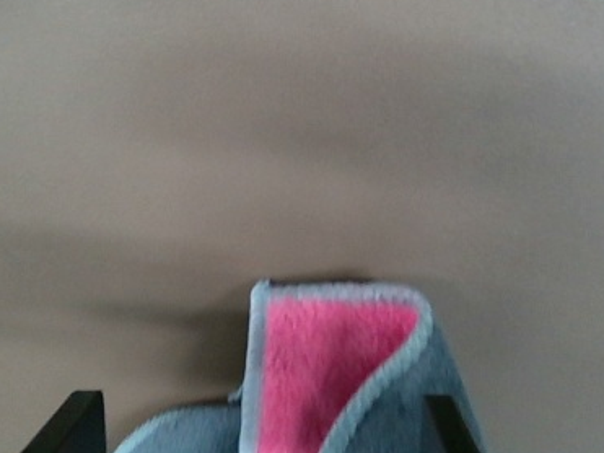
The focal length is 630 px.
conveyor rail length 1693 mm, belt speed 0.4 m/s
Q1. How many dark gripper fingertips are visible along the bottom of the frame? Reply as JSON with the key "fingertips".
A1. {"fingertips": 2}

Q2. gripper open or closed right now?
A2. It's open, with a wide gap between the two fingers.

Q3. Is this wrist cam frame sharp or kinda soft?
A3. It's soft and a bit blurry, with little fine detail showing.

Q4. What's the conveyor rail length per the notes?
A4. The conveyor rail is 1693 mm long.

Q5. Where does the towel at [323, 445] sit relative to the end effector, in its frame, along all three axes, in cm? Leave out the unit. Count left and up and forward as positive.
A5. [-1.5, -1.7, 1.7]

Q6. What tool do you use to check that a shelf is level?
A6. A spirit level

